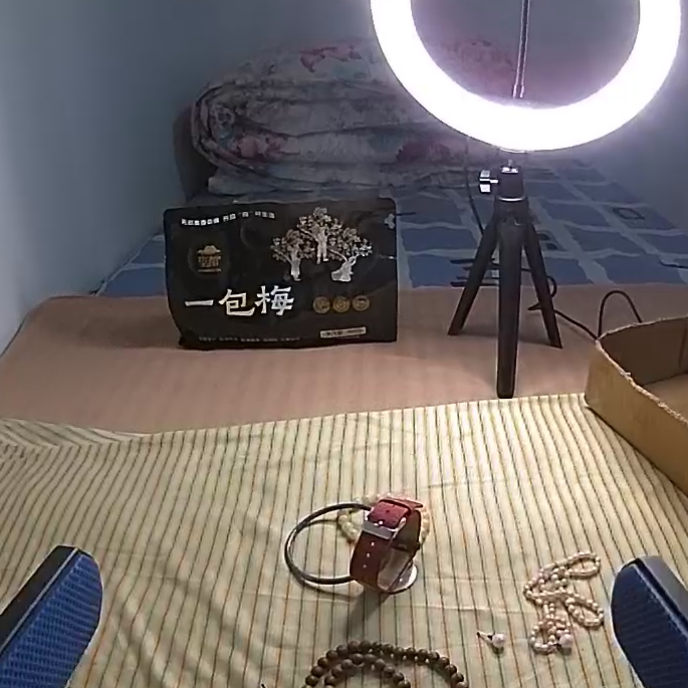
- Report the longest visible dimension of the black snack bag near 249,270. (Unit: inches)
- About 9.2 in
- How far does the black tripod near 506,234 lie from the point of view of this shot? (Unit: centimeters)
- About 53.5 cm
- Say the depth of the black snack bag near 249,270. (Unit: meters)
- About 0.613 m
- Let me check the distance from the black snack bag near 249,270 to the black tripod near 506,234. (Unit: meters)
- About 0.255 m
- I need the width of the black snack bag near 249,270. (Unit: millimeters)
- About 146 mm
